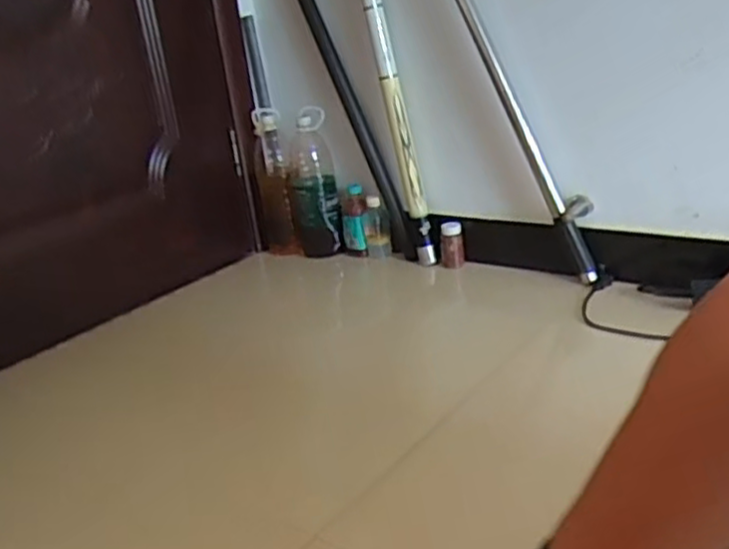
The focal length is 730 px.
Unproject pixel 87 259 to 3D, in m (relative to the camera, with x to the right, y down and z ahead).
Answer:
(-0.543, -0.030, 1.426)

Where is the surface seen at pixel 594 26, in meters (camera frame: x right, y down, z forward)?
(0.245, -0.264, 0.775)

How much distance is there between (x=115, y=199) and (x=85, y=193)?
66 mm

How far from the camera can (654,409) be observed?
40.2 centimetres

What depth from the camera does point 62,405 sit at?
4.287 feet

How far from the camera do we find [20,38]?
1231 mm

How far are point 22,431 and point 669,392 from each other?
3.833ft

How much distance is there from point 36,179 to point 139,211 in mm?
224

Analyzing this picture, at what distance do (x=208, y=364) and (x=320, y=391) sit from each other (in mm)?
230

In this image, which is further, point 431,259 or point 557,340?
point 431,259

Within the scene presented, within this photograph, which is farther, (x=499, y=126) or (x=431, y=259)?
(x=431, y=259)

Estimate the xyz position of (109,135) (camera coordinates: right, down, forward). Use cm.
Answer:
(-49.3, -26.9, 140.6)

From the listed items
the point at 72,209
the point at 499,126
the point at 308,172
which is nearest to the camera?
the point at 499,126

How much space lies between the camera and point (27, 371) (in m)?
1.30

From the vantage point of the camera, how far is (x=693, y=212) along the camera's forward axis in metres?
1.20

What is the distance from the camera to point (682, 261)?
1.32m

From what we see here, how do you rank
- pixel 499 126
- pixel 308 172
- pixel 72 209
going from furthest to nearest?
pixel 308 172
pixel 72 209
pixel 499 126

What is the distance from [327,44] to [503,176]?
44.1 cm

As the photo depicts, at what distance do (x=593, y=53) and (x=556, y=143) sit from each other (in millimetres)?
353

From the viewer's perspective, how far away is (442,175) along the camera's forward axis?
1.40 meters

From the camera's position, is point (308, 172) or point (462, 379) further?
point (308, 172)

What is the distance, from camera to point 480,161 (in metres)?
1.33

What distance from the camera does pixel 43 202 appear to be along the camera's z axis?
1331 mm
